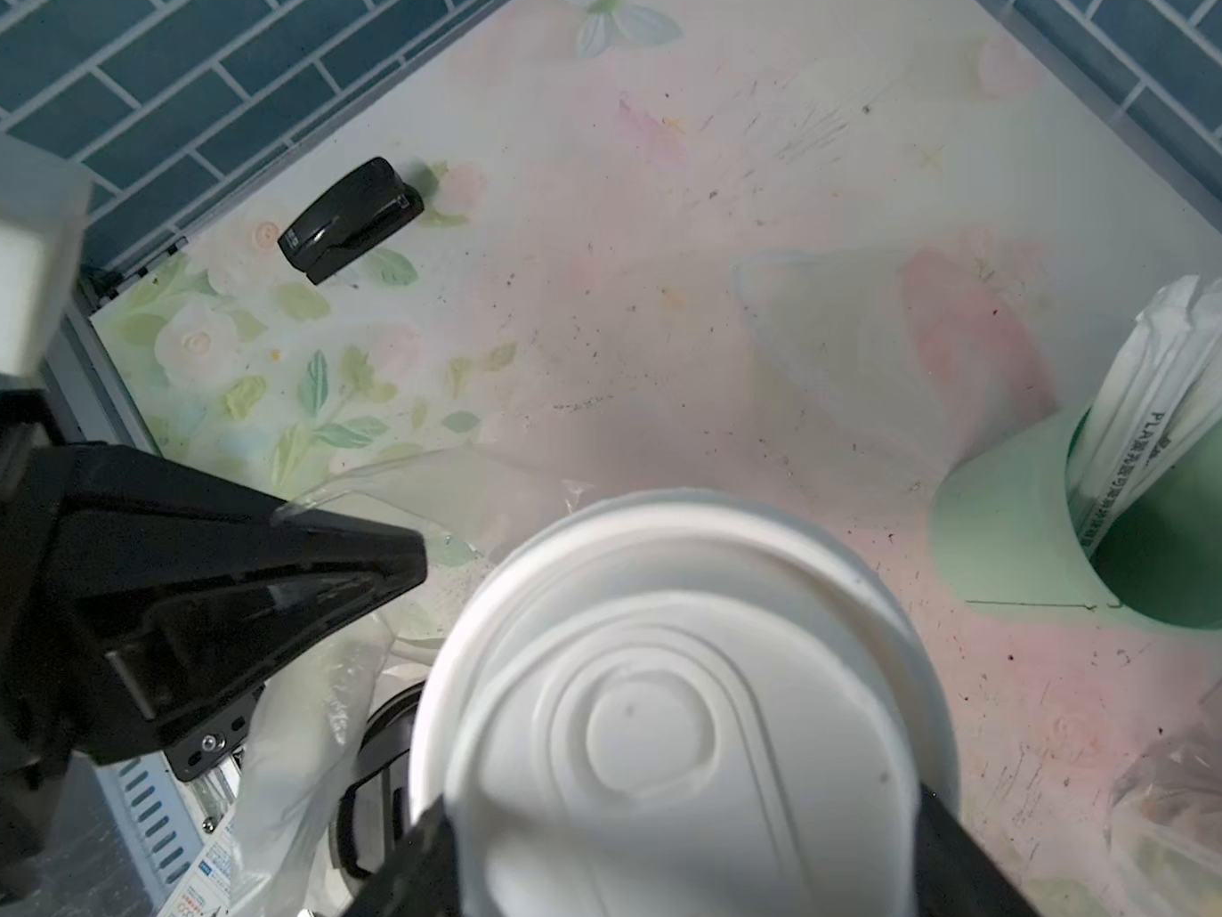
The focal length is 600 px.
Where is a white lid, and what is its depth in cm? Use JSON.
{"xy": [684, 785], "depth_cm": 8.3}
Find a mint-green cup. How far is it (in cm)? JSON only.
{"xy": [1206, 558], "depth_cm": 30.3}
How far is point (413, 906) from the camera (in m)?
0.07
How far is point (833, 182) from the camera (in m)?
0.46
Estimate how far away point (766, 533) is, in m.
0.09
